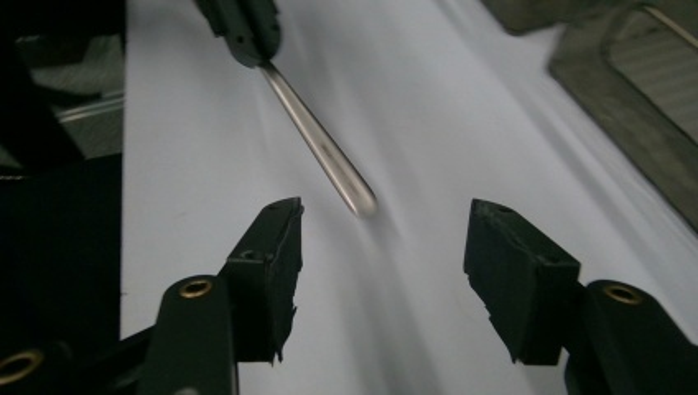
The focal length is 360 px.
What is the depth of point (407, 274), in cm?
16.8
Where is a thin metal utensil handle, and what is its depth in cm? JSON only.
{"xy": [354, 191], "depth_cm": 17.1}
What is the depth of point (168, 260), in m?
0.180
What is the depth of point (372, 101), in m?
0.224
